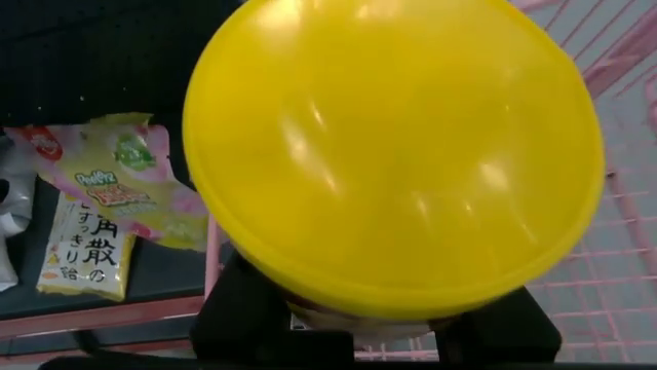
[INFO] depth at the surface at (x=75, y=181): 0.337 meters
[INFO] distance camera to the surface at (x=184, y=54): 0.439 meters
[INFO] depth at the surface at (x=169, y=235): 0.405 meters
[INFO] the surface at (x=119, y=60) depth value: 0.439 meters
